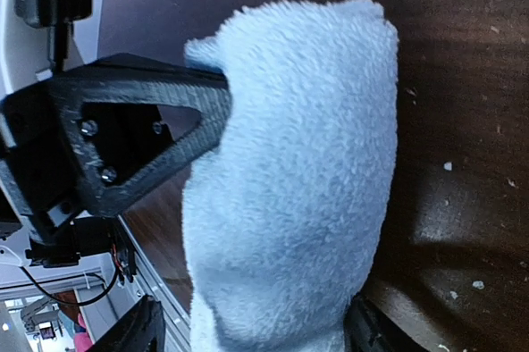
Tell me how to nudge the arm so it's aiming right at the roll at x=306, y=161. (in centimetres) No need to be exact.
right: 1; up: 5
